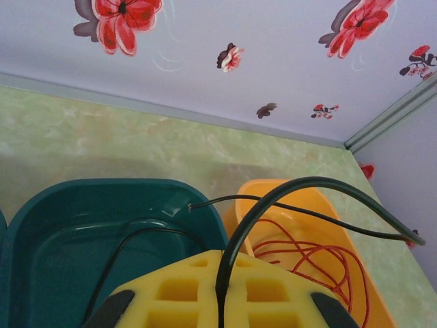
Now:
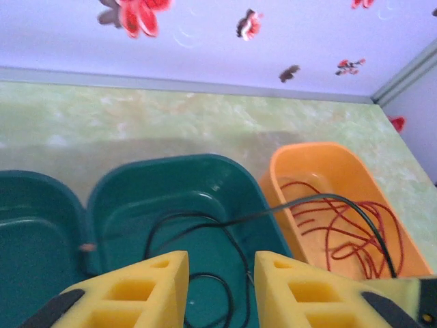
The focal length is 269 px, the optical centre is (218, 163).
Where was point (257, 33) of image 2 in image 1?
[237, 66]
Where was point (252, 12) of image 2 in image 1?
[234, 46]
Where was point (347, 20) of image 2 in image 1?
[324, 66]
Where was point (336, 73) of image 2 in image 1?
[311, 116]
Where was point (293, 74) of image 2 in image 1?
[270, 111]
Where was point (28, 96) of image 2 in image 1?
out of view
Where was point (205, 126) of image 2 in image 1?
[174, 152]
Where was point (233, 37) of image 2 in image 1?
[213, 67]
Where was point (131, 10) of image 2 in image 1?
[110, 26]
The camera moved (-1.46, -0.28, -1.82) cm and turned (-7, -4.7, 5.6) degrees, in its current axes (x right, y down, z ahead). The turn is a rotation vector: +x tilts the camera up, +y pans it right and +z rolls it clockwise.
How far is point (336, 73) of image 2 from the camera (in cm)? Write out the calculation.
Match in image 1: (311, 116)
Lens distortion: small
Without the rotation = (311, 116) rotated by (7, 4.7, -5.6) degrees = (333, 68)
Disparity in y = 68 − 73 = -5 px, too small to triangulate
Depth ≈ 54.0 cm
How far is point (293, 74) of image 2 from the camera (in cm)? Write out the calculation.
Match in image 1: (270, 111)
Lens distortion: small
Without the rotation = (270, 111) rotated by (7, 4.7, -5.6) degrees = (288, 68)
Disparity in y = 68 − 74 = -6 px, too small to triangulate
Depth ≈ 50.3 cm
